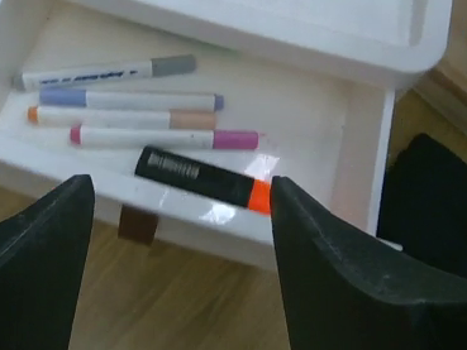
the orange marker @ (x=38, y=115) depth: 0.317 m.
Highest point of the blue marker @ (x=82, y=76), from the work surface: 0.174 m.
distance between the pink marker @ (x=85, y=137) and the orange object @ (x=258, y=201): 0.117 m.
